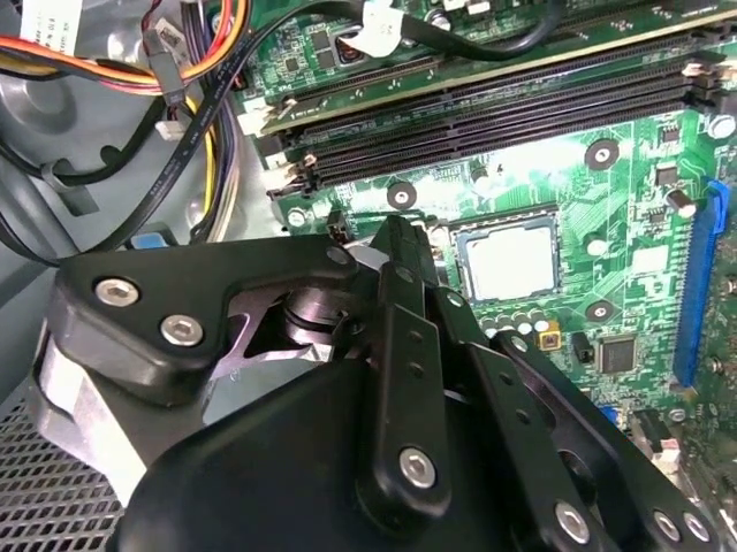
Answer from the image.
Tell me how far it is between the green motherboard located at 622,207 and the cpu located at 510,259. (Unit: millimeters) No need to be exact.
47
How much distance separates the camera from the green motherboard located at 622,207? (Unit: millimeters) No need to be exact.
177
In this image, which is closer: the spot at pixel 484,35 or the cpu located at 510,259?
spot at pixel 484,35
